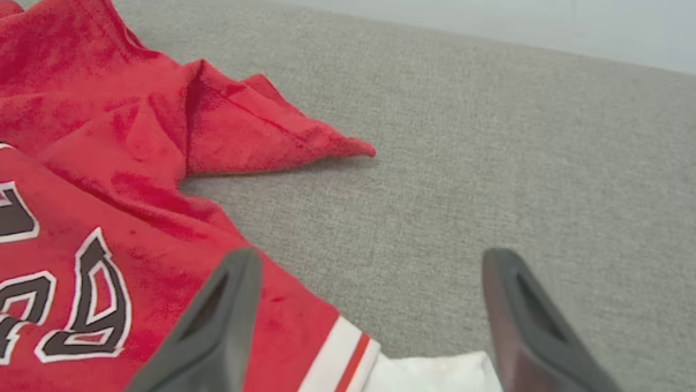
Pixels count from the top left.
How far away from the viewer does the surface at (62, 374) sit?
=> The camera is 189 millimeters from the surface at (62, 374).
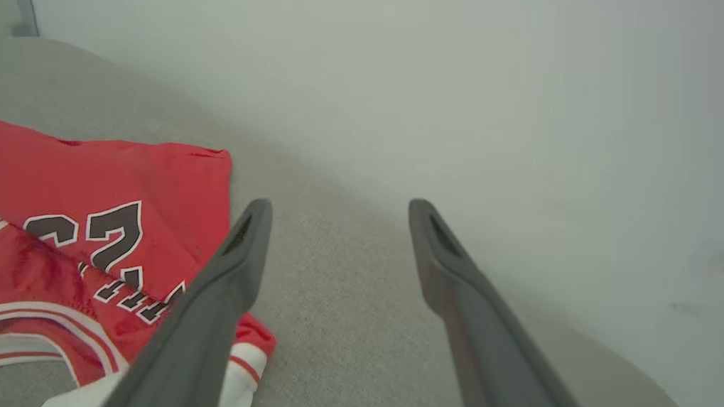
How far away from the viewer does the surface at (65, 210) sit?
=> The camera is 260 millimeters from the surface at (65, 210).
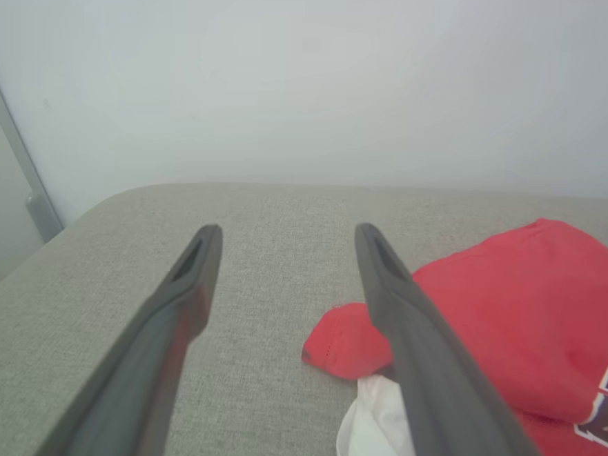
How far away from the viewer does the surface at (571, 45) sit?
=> The camera is 461 millimeters from the surface at (571, 45).
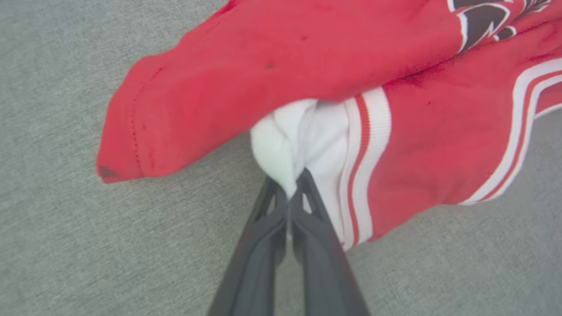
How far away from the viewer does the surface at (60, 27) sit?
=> The camera is 195 millimeters from the surface at (60, 27).
